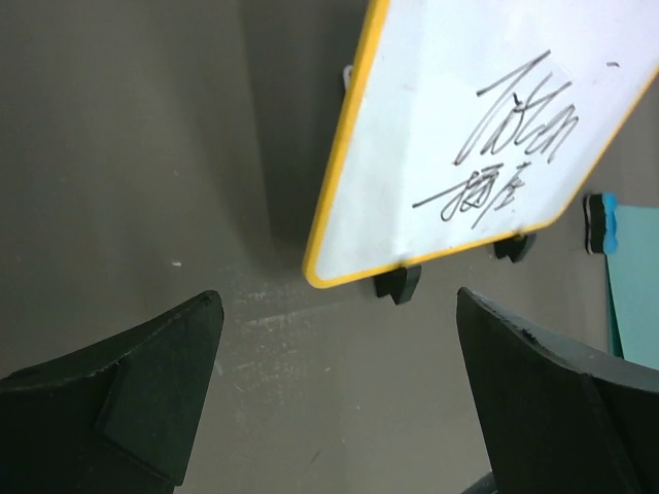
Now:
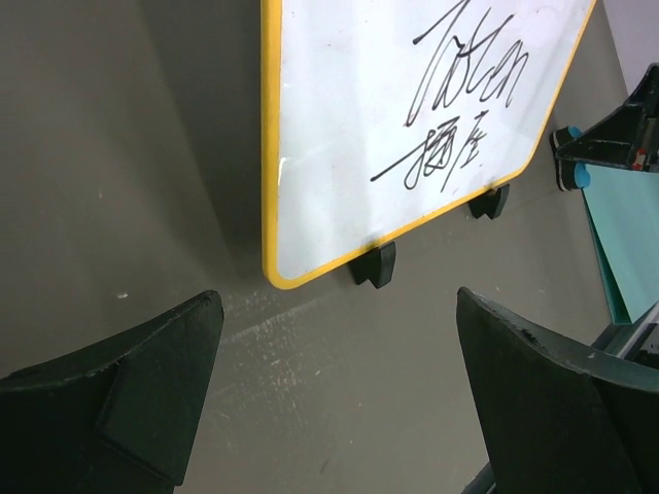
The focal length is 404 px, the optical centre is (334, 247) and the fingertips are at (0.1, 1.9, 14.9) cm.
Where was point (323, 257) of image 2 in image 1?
[356, 266]
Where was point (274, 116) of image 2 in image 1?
[346, 139]
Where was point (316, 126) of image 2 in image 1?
[378, 152]
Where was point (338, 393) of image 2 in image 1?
[341, 392]
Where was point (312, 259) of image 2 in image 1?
[346, 266]
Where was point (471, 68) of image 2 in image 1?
[522, 123]
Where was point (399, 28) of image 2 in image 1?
[467, 80]
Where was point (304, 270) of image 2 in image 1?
[336, 274]
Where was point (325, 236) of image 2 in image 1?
[363, 248]
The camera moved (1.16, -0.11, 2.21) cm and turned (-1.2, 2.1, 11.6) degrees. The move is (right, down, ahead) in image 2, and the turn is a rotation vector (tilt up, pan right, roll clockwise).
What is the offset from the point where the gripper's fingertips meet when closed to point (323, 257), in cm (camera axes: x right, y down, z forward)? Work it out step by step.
Match in image 1: (356, 266)
Lens distortion: small
Without the rotation = (356, 266) rotated by (1.2, -2.1, -11.6) degrees = (344, 254)
Disparity in x = 344 − 323 = 21 px
Pixels from centre = 344 − 334 = 10 px
Depth = (focal length × move right − pixels from centre × move ahead) / disparity = (404 × 1.16 − 10 × 2.21) / 21 = (468.64 − 22.1) / 21 = 446.54 / 21 = 21.3 cm
Right of the camera = (x − centre x) × depth / focal length = (323 − 334) × 21.3 / 404 = -0.6 cm
Down from the camera = (y − centre y) × depth / focal length = (257 − 247) × 21.3 / 404 = 0.5 cm
Offset = (right, down, depth) − fingertips = (-0.6, 0.5, 21.3) − (0.1, 1.9, 14.9) = (-0.7, -1.4, 6.4) cm
Would closing now pinch that exact spot? no
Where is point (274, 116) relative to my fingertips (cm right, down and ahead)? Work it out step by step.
Match in image 1: (346, 139)
Lens distortion: small
Without the rotation = (346, 139) rotated by (1.2, -2.1, -11.6) degrees = (308, 131)
Disparity in x = 308 − 274 = 34 px
Pixels from centre = 308 − 334 = -26 px
Depth = (focal length × move right − pixels from centre × move ahead) / disparity = (404 × 1.16 − (-26) × 2.21) / 34 = (468.64 − (-57.46)) / 34 = 526.1 / 34 = 15.5 cm
Right of the camera = (x − centre x) × depth / focal length = (274 − 334) × 15.5 / 404 = -2.3 cm
Down from the camera = (y − centre y) × depth / focal length = (116 − 247) × 15.5 / 404 = -5.0 cm
Offset = (right, down, depth) − fingertips = (-2.3, -5.0, 15.5) − (0.1, 1.9, 14.9) = (-2.4, -6.9, 0.6) cm
Would closing now pinch that exact spot? no
